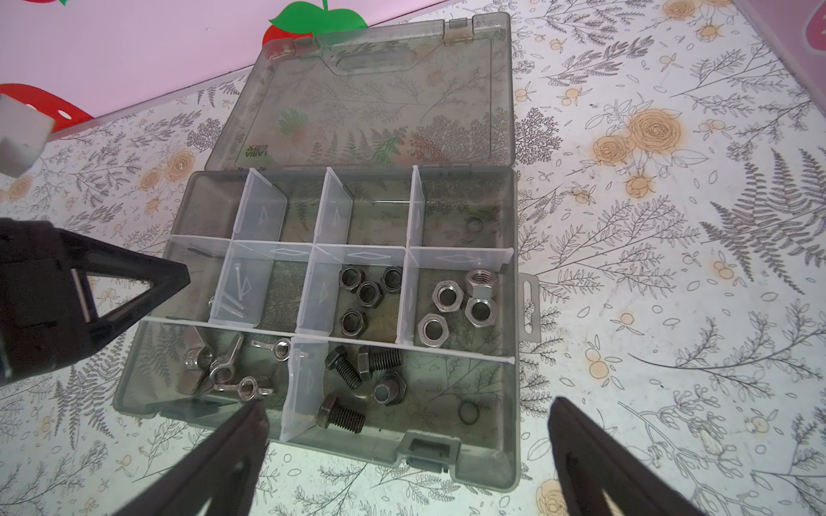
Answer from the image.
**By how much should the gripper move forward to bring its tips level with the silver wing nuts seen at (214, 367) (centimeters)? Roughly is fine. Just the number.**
11

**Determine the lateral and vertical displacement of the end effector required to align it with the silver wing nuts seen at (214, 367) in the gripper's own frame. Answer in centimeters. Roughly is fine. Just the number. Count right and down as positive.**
(-17, 10)

